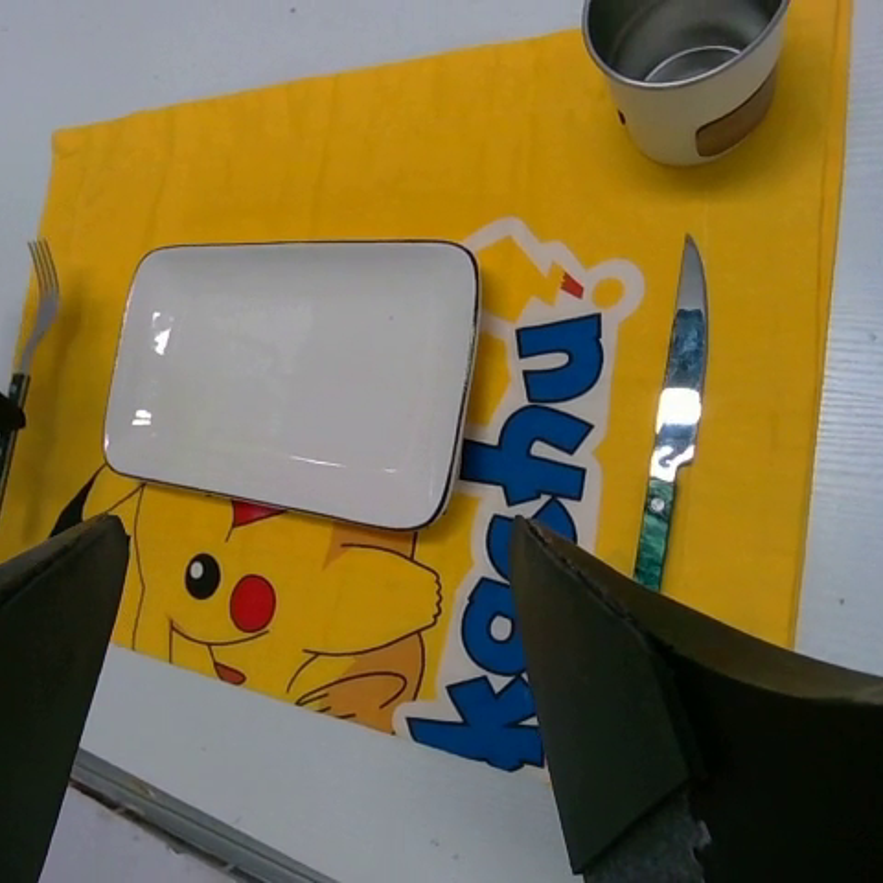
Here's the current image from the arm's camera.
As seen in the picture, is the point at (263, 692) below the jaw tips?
yes
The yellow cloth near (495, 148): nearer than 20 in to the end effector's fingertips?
yes
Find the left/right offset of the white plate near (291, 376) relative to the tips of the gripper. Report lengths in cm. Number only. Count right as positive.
-2.8
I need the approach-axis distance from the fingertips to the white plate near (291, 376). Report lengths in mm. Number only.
223
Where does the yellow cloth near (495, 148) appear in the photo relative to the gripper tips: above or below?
above
